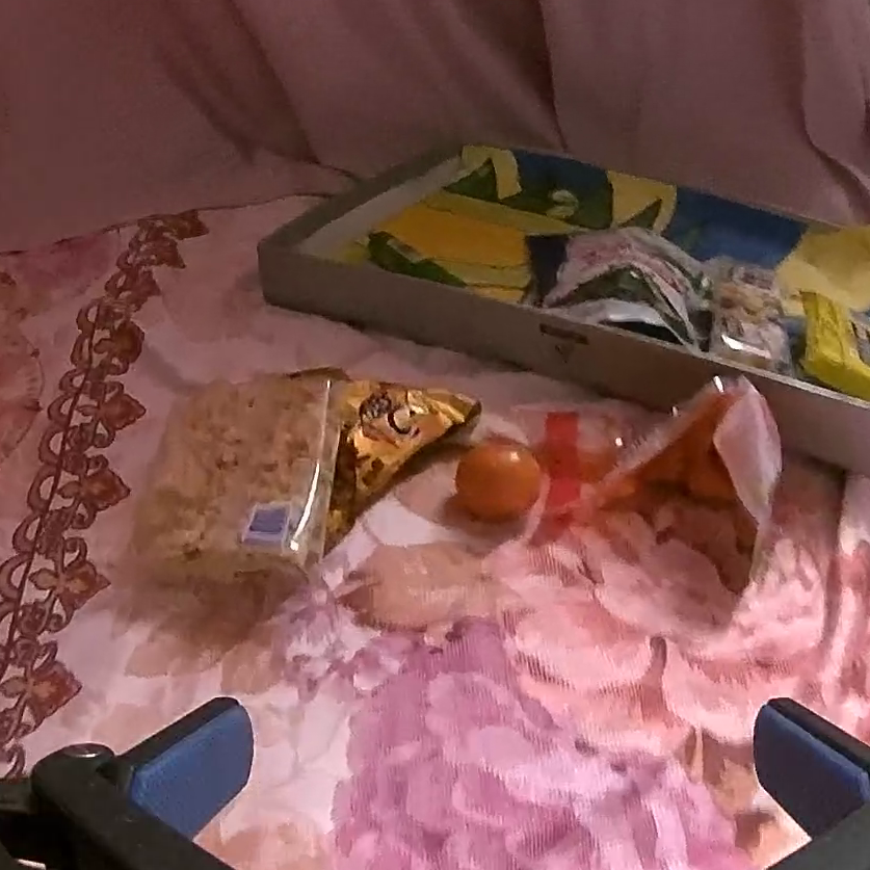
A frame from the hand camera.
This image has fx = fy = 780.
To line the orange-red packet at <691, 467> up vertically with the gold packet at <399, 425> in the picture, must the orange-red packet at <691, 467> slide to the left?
Yes.
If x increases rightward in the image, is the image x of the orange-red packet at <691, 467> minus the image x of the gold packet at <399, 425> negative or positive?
Positive.
